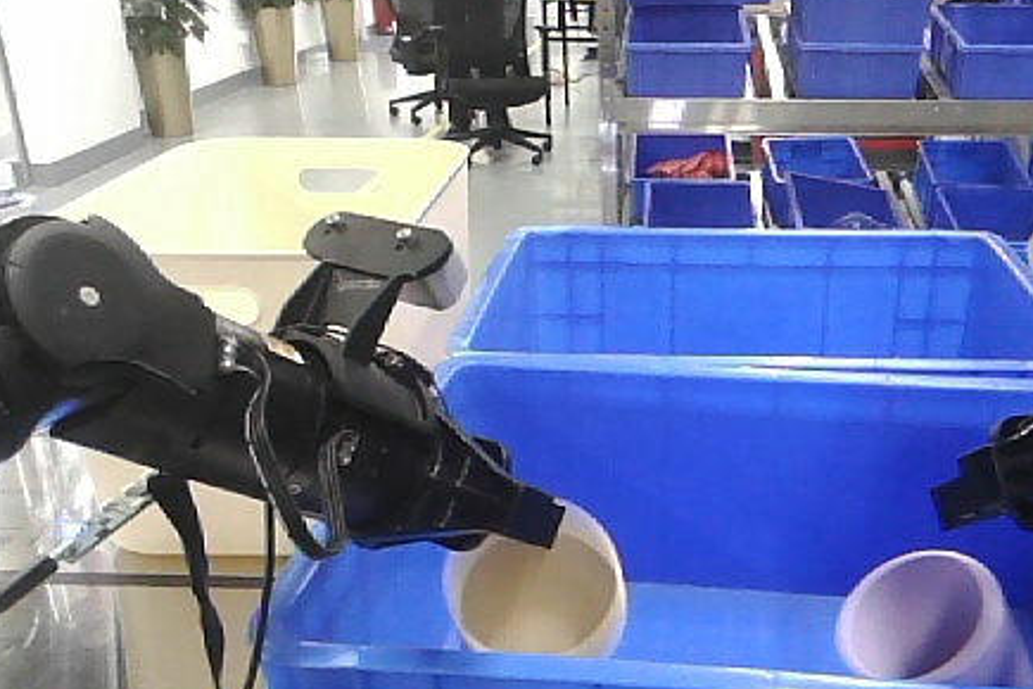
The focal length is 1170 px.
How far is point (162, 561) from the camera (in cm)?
85.3
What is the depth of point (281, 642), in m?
0.467
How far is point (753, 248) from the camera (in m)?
1.030
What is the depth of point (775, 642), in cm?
73.7
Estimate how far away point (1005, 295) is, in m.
0.925
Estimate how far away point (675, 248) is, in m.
1.035
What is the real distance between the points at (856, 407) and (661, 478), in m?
0.134
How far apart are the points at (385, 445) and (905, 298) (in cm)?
70.2
